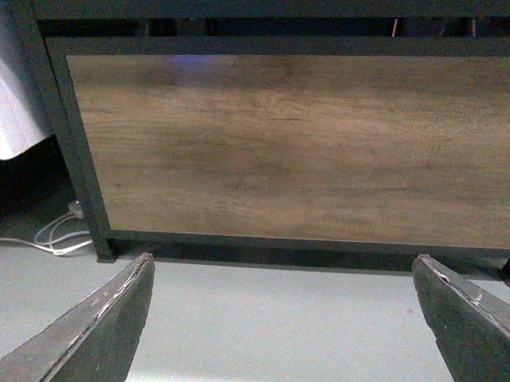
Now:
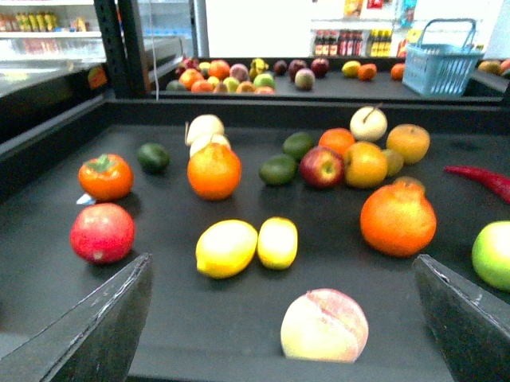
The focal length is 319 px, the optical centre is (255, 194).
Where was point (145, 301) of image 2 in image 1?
on the gripper
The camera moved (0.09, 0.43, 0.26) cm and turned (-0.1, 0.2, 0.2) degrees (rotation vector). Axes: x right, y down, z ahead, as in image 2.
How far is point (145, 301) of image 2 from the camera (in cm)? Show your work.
In image 1: it moves with the camera, so can't triangulate
Estimated depth ~ 9.2 cm
